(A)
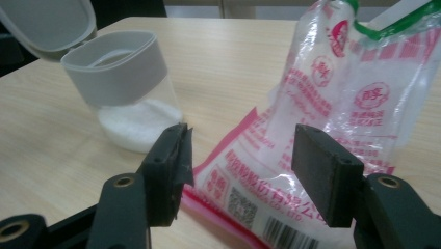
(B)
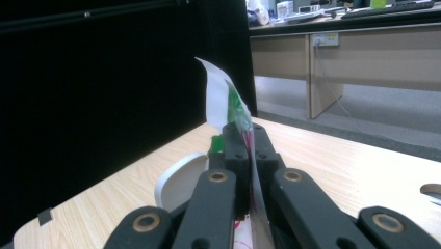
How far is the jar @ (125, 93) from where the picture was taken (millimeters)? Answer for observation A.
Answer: 188 mm
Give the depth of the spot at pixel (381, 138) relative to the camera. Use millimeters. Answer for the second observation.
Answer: 1584 mm
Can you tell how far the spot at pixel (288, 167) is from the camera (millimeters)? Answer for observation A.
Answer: 135 mm
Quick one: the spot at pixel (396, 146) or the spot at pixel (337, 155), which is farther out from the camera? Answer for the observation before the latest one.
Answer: The spot at pixel (396, 146)
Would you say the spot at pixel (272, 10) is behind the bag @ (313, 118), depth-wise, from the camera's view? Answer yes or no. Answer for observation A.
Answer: Yes
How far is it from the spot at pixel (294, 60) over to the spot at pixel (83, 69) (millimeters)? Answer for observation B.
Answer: 1499 mm
